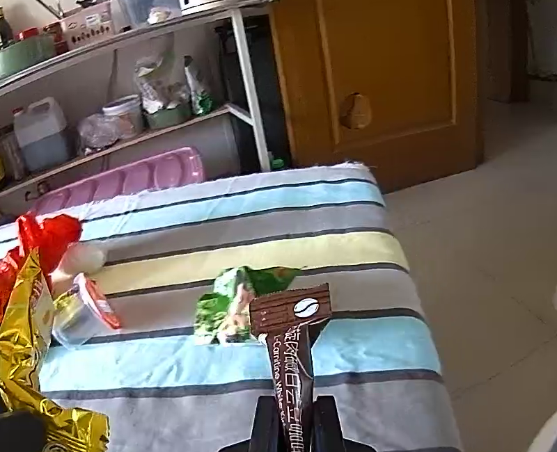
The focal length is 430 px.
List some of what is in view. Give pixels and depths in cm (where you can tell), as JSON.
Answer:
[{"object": "shelves", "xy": [71, 67]}, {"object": "brown sachet", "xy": [294, 364], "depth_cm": 11.4}, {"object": "desk", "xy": [182, 393], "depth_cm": 22.9}]

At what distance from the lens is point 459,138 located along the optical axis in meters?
1.53

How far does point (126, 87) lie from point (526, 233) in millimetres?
1388

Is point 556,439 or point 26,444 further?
point 556,439

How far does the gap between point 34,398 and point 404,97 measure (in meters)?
1.44

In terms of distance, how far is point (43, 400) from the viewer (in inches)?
5.47

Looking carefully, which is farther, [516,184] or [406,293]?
[516,184]

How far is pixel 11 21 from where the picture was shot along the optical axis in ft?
3.63

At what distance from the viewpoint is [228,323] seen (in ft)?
0.79

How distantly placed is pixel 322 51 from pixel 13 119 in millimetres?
1001

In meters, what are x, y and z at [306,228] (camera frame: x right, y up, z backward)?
(0.023, -0.002, -0.366)

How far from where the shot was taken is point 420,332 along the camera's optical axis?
24.4cm

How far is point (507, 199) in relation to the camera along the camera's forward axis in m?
1.39

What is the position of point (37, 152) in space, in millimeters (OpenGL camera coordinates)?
(-755, 262, -1195)

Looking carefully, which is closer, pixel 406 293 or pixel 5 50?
pixel 406 293

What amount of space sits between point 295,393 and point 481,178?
166.0cm

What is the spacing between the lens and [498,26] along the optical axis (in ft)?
7.67

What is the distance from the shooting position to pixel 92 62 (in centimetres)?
129.4
